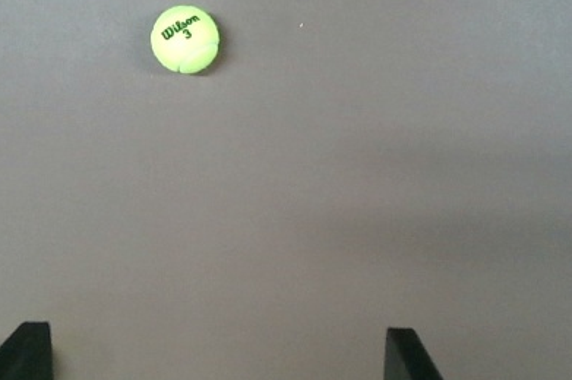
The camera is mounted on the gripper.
estimated depth of the ball (centimetres): 55.8
the ball physical width (centimetres): 6.7
